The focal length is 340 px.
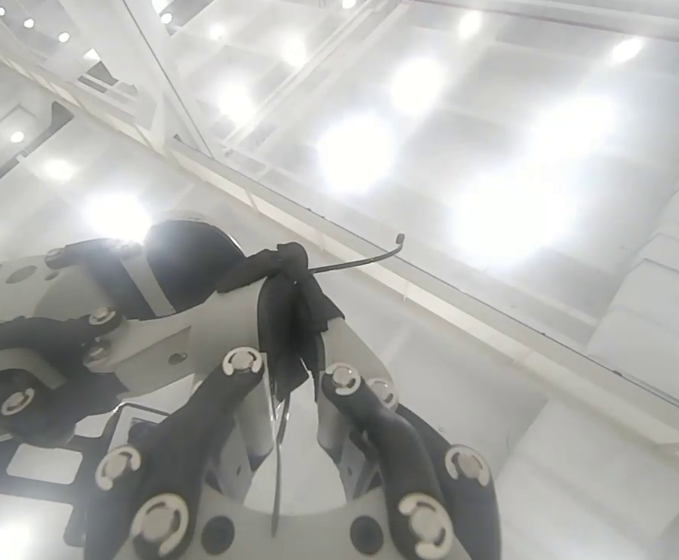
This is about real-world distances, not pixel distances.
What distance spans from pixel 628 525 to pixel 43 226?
8.160 meters

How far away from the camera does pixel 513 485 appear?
4038mm

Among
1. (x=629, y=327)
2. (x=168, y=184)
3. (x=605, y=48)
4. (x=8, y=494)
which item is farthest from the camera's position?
(x=168, y=184)

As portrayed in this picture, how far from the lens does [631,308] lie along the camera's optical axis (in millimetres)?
3945

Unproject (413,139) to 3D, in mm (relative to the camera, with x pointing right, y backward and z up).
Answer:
(917, -4743, 1843)

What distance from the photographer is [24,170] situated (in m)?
5.099

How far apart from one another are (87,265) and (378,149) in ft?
16.550

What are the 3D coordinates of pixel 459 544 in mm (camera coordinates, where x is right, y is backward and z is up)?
(20, -62, -47)

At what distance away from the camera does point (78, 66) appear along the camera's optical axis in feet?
18.589

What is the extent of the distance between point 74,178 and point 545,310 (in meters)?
7.076

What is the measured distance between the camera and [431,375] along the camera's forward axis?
4.450 metres

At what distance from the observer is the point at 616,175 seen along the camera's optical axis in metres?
4.254

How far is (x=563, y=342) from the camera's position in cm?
403.9

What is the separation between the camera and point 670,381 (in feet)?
11.590

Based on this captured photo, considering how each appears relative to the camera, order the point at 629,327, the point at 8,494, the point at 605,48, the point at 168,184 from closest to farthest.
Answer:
the point at 8,494, the point at 629,327, the point at 605,48, the point at 168,184

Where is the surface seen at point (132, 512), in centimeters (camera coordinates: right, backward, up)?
(-3.8, -5.7, -4.3)

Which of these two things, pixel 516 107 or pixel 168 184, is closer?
pixel 516 107

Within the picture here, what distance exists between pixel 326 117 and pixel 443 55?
1728mm

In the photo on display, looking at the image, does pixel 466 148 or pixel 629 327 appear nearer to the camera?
pixel 629 327

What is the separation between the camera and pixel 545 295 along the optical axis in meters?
4.161

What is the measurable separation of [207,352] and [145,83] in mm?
7276

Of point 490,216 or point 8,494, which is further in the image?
point 490,216

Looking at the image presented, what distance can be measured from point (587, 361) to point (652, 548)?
1806 mm
